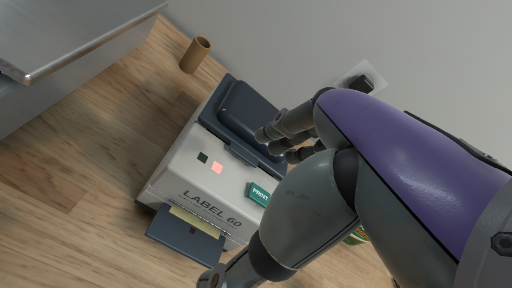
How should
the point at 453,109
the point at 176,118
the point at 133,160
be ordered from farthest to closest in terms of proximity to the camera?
the point at 453,109, the point at 176,118, the point at 133,160

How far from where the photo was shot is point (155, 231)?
244 millimetres

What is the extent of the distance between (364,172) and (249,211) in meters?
0.20

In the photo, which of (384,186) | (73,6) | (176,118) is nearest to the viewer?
(384,186)

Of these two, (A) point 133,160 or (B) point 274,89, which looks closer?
(A) point 133,160

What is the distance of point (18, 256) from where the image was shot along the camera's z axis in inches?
8.16

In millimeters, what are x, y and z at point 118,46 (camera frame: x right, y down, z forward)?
(-175, -124, 319)

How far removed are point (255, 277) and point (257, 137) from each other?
11.4 cm

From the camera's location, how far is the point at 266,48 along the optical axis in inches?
20.20

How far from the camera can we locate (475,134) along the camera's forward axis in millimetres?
545

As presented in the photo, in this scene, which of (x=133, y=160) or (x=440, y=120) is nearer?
(x=133, y=160)

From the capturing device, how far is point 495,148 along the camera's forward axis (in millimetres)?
557

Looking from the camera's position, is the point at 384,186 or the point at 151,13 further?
the point at 151,13

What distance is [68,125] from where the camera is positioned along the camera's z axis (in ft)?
0.93

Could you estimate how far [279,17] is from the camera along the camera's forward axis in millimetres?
470

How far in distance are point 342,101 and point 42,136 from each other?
0.995 feet

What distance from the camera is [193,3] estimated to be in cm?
48.4

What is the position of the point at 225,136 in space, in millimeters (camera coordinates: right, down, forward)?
(-34, -8, 280)

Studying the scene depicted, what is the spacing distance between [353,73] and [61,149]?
1.628 feet

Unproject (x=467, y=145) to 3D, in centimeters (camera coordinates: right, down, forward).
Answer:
(5.6, 0.0, 6.7)

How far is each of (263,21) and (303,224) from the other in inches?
18.70

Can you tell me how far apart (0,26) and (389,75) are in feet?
1.82

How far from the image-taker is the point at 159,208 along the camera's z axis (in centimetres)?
26.0
